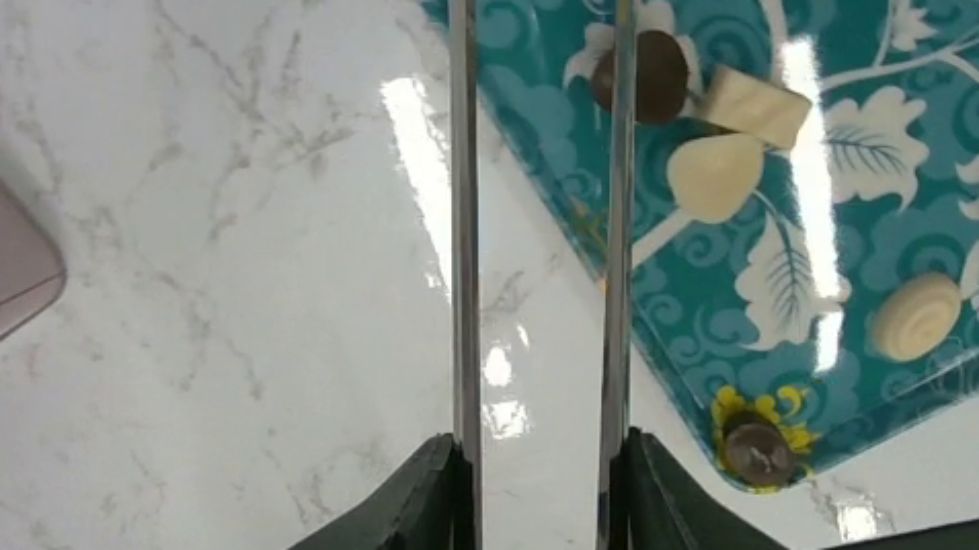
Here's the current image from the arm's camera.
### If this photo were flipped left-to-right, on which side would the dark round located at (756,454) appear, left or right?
left

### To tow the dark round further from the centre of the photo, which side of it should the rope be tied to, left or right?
right

